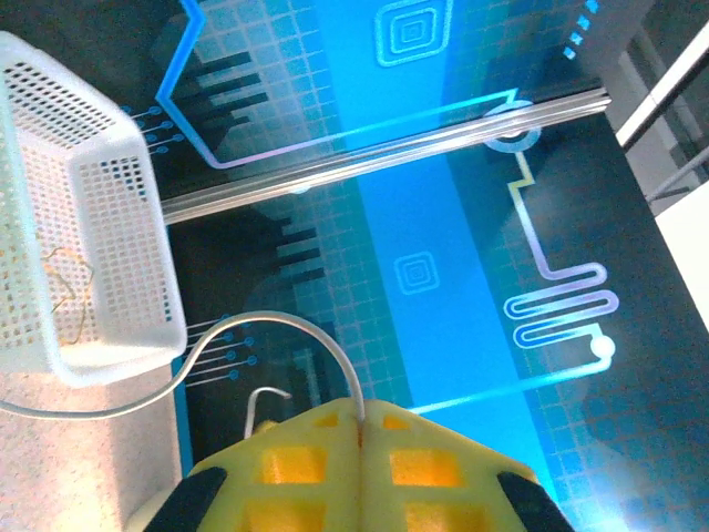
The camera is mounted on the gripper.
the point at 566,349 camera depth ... 29.8 inches
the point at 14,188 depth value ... 14.6 inches
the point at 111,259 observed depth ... 23.8 inches
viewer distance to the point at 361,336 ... 31.8 inches
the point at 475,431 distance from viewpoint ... 29.1 inches
